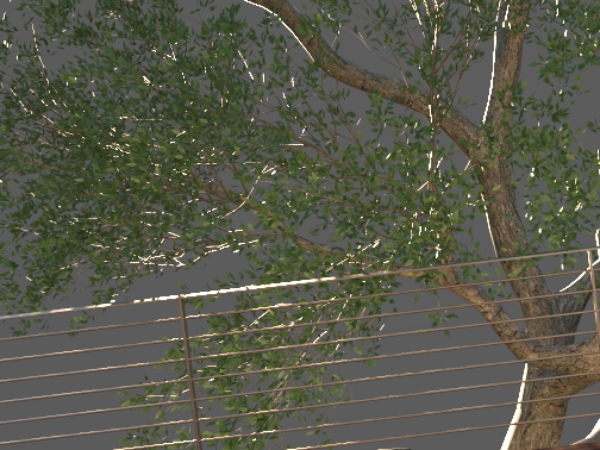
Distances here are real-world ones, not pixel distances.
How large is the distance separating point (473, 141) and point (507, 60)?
103 centimetres

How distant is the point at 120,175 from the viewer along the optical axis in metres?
9.39

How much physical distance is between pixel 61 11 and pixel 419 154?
12.2ft

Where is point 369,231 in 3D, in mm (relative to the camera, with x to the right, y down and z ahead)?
(486, 47, 7453)

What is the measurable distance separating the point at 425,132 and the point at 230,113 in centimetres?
145

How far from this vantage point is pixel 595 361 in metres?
10.8

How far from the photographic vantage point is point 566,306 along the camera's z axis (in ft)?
40.0

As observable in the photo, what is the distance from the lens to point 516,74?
12.0 metres

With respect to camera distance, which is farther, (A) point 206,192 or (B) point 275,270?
(A) point 206,192

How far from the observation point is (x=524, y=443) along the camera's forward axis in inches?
466

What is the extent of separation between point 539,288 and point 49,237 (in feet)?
18.7

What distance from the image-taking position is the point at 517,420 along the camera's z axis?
12.0m

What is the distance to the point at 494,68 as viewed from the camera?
12133 millimetres

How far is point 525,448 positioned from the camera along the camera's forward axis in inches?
467

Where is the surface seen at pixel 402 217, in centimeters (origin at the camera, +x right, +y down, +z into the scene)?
(68, -5, 703)

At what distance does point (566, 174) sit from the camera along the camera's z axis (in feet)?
23.0

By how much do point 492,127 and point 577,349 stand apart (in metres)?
4.51

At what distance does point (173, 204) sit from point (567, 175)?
4.02 metres

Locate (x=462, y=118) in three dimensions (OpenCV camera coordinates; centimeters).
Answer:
(187, -123, 1209)
